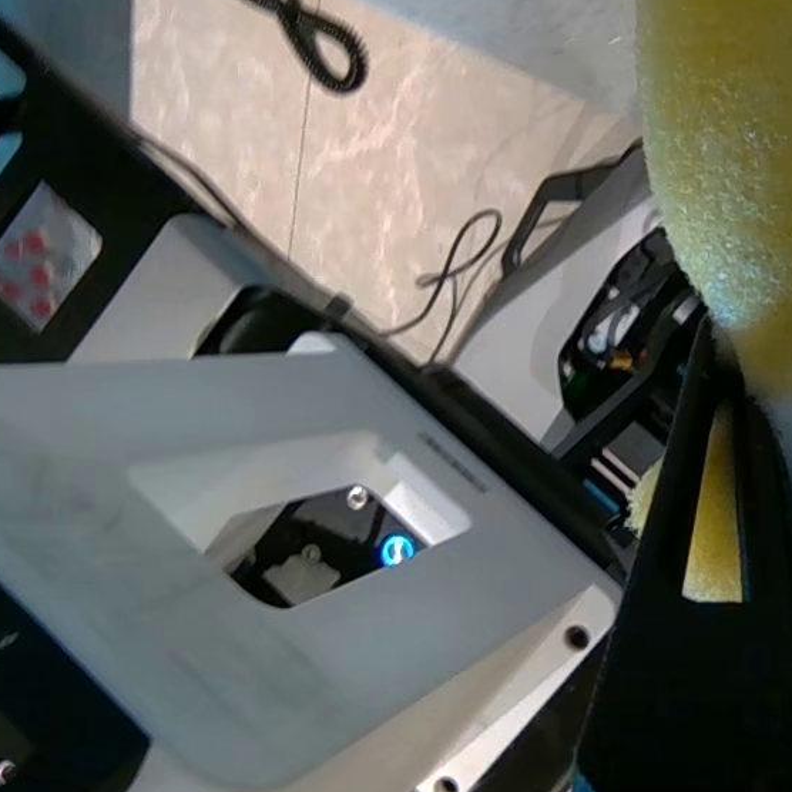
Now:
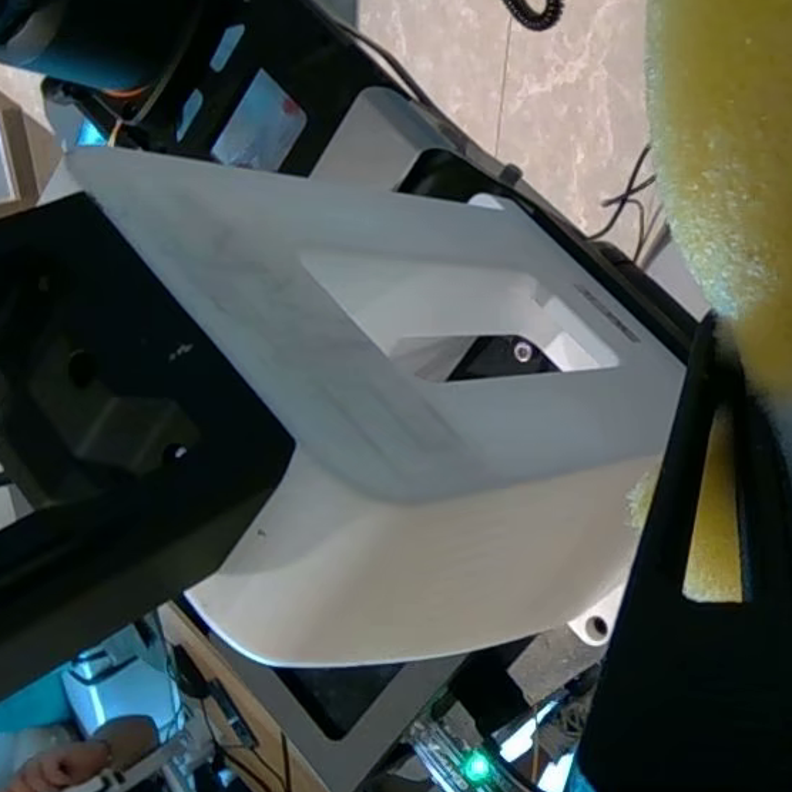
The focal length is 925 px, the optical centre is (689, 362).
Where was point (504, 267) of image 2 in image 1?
[342, 427]
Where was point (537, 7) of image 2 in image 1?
[340, 71]
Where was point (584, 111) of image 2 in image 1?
[391, 179]
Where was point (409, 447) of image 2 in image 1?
[274, 709]
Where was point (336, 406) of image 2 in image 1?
[190, 677]
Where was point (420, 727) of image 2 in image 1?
out of view
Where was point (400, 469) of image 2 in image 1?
[268, 742]
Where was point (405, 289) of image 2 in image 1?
[239, 473]
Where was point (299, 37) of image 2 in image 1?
[91, 154]
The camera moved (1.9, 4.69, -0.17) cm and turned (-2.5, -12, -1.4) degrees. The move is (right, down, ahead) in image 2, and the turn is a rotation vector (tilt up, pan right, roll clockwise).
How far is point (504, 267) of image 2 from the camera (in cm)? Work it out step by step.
In image 1: (342, 427)
Lens distortion: small
Without the rotation = (342, 427) rotated by (2.5, 12, 1.4) degrees = (549, 378)
Shift in y = 378 - 267 = 111 px
Pixels from centre = 378 - 362 = 16 px
Depth = (focal length × move down - pixels from centre × move ahead) / shift = (925 × 4.69 - 16 × (-0.17)) / 111 = (4338.25 - (-2.72)) / 111 = 4340.97 / 111 = 39.1 cm
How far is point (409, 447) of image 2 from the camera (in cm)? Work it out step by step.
In image 1: (274, 709)
Lens distortion: small
Without the rotation = (274, 709) rotated by (2.5, 12, 1.4) degrees = (487, 635)
Shift in y = 635 - 447 = 188 px
Pixels from centre = 635 - 362 = 273 px
Depth = (focal length × move down - pixels from centre × move ahead) / shift = (925 × 4.69 - 273 × (-0.17)) / 188 = (4338.25 - (-46.41)) / 188 = 4384.66 / 188 = 23.3 cm
